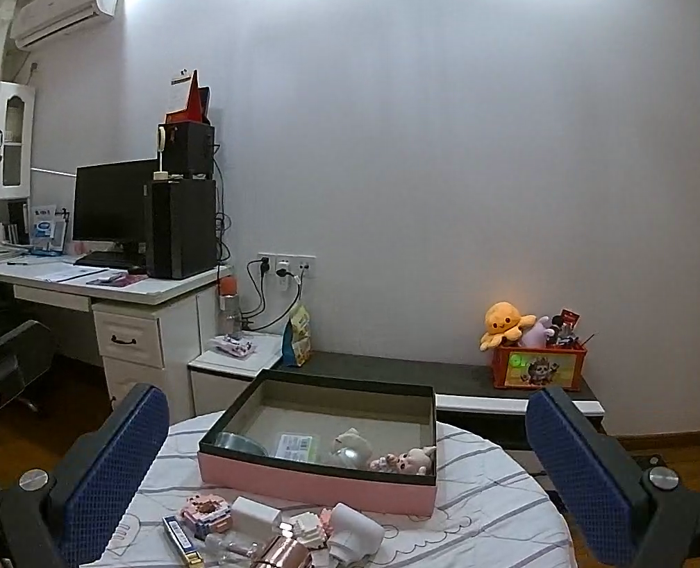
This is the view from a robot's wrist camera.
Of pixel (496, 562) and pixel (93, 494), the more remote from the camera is pixel (496, 562).
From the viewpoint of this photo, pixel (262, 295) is 173 cm away.
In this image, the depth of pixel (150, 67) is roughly 168 cm.
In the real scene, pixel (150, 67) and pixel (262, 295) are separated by 121 cm, point to point.
